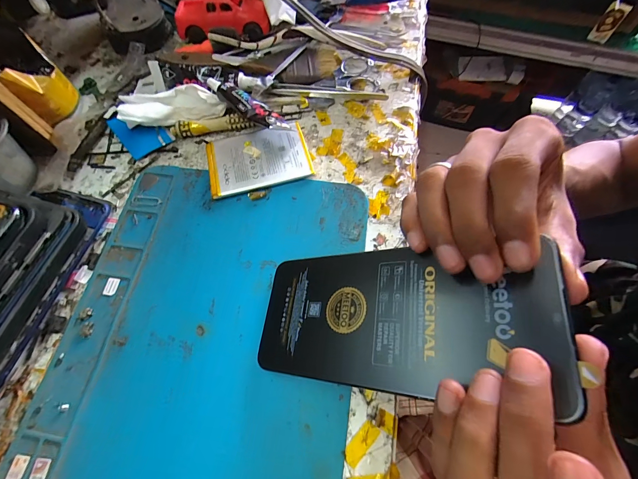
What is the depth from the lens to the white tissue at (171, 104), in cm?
27.8
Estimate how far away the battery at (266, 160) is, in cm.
26.2
